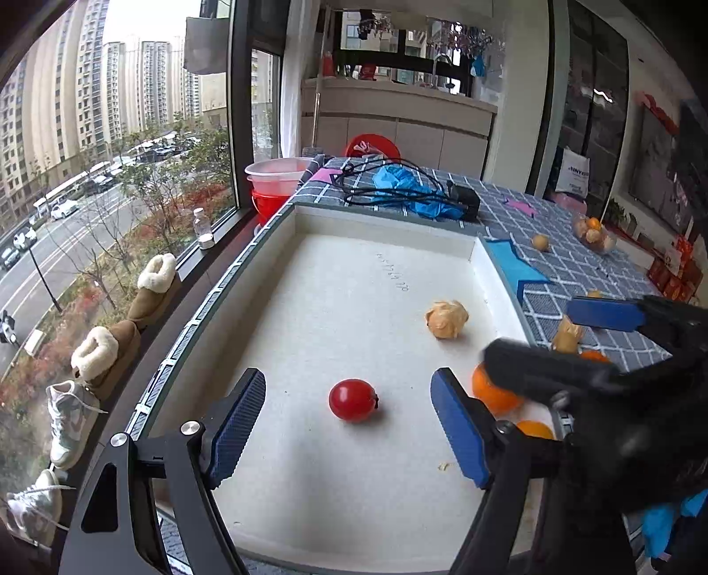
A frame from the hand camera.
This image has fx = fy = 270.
Against the white tray located at (x=330, y=300), is the large orange located at (x=498, y=400) down or up in the picture?
A: down
B: up
Answer: A
is the large orange located at (x=498, y=400) left or right of the red tomato located at (x=352, y=398) in this picture?
A: left
B: right
Answer: B
Is the red tomato located at (x=352, y=398) narrower than 0.05 meters or not?
A: No
B: Yes
Answer: B
Look at the red tomato located at (x=352, y=398). Is the white tray located at (x=330, y=300) closer to the camera than that, or farther?
A: closer
B: farther
Answer: B
